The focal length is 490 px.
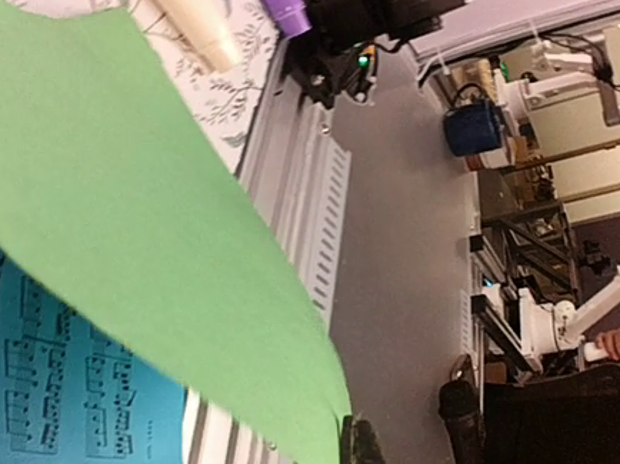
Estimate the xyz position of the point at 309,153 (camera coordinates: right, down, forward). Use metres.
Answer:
(-0.001, -0.068, 0.419)

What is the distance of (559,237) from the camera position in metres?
3.35

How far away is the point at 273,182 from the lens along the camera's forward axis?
0.37m

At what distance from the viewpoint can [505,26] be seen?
25.83 inches

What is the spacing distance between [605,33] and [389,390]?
61.2cm

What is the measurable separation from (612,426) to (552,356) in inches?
9.16

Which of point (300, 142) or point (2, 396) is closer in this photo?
point (2, 396)

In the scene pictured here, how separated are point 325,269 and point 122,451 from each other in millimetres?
231

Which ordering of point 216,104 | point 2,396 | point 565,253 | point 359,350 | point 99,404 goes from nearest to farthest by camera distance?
point 2,396 → point 99,404 → point 216,104 → point 359,350 → point 565,253

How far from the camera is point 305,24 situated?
410 mm

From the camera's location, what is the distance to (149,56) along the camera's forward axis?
10.83 inches

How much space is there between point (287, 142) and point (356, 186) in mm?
109

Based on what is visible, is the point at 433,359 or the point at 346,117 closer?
the point at 346,117

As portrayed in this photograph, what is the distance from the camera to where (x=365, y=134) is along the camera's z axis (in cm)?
52.3

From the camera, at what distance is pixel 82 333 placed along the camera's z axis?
0.722 feet

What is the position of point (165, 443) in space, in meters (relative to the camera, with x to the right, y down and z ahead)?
(-0.080, 0.117, 0.244)

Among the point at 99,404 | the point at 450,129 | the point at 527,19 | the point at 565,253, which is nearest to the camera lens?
the point at 99,404

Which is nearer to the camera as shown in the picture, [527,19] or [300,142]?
[300,142]

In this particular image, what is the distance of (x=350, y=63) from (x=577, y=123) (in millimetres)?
5092

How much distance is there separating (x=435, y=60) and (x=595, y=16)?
0.27 m

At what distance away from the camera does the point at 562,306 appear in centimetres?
90.3

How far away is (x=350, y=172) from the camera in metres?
0.48

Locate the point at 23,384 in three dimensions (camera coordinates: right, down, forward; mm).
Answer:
(-129, 71, 188)
